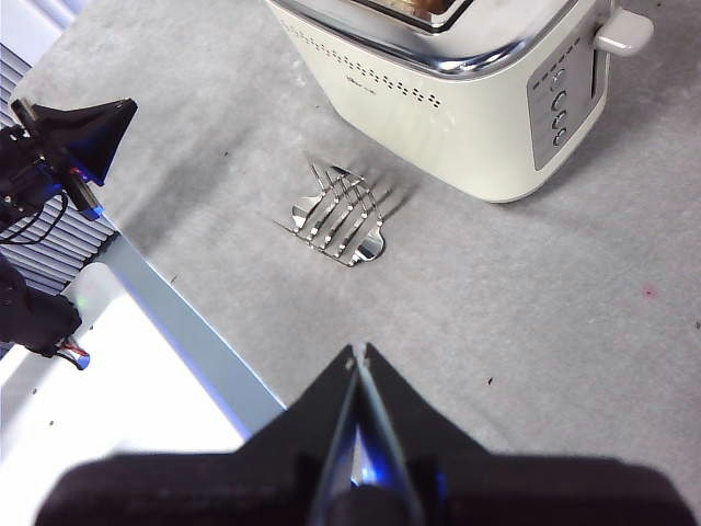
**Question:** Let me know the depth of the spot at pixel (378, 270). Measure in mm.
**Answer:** 454 mm.

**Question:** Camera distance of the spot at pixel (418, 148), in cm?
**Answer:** 41.2 cm.

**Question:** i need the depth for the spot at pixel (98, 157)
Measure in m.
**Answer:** 0.489 m.

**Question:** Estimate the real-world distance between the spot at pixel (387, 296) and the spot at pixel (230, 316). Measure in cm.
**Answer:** 16.5 cm.

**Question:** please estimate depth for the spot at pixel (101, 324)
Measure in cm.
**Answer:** 55.3 cm.

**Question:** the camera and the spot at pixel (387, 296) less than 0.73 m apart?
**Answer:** Yes.

